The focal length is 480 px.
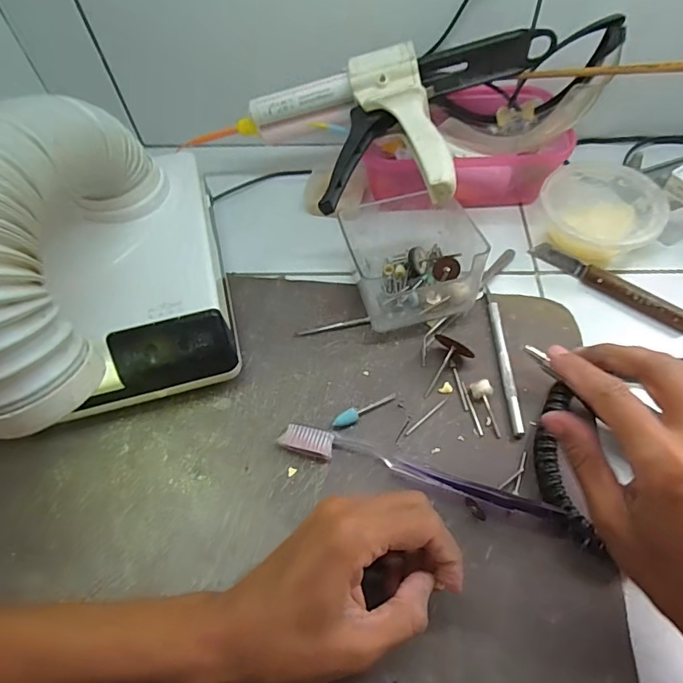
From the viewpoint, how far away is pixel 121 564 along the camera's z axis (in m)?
0.303

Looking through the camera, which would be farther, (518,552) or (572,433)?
(518,552)

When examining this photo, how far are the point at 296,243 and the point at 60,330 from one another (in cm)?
27.3

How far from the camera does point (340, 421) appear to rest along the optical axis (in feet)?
1.120

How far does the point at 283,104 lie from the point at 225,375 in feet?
0.796

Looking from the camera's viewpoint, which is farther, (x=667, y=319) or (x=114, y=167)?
(x=667, y=319)

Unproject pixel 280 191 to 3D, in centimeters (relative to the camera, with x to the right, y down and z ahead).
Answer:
(-6.1, -15.4, 49.5)

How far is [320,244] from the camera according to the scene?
48.9 cm

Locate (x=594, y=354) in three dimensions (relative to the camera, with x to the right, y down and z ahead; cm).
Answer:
(13.9, 0.7, 25.4)

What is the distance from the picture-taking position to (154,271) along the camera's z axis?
0.357 meters

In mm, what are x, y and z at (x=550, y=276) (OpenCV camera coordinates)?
(186, -58, 413)

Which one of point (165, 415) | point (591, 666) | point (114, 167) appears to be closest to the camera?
point (591, 666)

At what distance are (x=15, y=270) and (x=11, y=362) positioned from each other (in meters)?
0.042

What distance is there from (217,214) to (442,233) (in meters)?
0.209

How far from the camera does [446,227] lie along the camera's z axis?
41.2 centimetres

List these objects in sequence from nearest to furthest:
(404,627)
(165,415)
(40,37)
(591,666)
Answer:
(404,627)
(591,666)
(165,415)
(40,37)

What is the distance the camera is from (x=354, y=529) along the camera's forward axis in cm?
23.3

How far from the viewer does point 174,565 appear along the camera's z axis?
0.998 feet

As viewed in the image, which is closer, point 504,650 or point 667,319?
point 504,650

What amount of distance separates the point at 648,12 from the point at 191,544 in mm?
893

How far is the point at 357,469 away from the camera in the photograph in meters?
0.328

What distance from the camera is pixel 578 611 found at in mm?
271

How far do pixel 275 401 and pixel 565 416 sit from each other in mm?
201
